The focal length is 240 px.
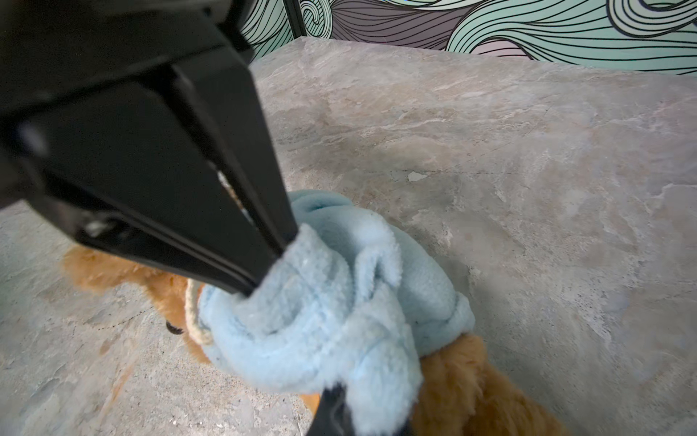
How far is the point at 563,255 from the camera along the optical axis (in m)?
0.194

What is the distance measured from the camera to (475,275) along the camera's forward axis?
19.5cm

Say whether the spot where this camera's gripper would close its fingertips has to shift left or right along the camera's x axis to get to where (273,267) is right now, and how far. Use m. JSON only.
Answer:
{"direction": "left", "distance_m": 0.023}

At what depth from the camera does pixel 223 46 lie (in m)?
0.061

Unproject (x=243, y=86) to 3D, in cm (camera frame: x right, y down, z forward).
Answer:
(-3.0, -3.1, 6.3)

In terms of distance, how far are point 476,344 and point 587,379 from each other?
11.2 cm

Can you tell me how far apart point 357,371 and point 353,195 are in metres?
0.217

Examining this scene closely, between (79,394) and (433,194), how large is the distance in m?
0.336

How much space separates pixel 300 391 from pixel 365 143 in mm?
293

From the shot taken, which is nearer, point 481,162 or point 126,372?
point 126,372

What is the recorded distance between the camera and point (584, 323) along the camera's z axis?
0.536 ft

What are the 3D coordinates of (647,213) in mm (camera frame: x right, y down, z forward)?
(241, -1, 204)

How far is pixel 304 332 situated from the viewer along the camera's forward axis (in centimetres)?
6.9

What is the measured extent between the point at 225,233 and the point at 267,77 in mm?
586

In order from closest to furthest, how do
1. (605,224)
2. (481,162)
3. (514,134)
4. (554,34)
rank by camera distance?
(605,224)
(481,162)
(514,134)
(554,34)

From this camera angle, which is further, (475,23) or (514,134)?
(475,23)

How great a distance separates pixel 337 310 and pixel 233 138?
0.051m

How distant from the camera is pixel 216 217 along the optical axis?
5.8 centimetres

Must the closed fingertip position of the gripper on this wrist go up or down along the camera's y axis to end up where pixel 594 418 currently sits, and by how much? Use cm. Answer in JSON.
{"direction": "down", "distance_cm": 5.5}

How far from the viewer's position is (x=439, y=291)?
3.77 inches

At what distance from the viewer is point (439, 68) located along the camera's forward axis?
1.403ft

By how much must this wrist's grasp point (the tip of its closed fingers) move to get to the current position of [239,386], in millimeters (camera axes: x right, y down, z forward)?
(-84, 64, 80)

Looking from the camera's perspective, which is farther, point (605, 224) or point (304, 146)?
point (304, 146)

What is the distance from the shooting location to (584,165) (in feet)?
0.805

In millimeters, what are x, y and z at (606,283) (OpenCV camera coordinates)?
(178, 47, 176)

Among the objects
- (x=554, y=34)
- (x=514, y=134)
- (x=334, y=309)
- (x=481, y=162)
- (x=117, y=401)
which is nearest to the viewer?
(x=334, y=309)

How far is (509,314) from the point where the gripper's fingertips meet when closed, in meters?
0.135
